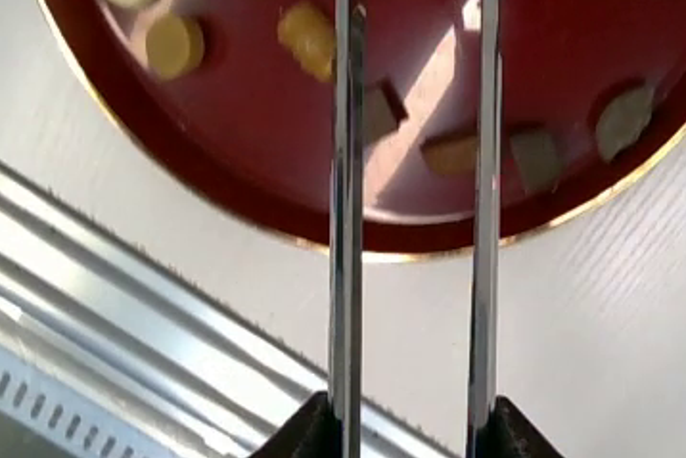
* **forward fingertip travel left to the metal rail near (96,332) (mm):** 160
* **forward fingertip travel left to the plate near (575,6) (mm):** 209
* **end effector lateral offset to the plate near (575,6) (mm; use signs: + is right):** 63
* **the metal rail near (96,332) side relative to gripper (left/right):** left
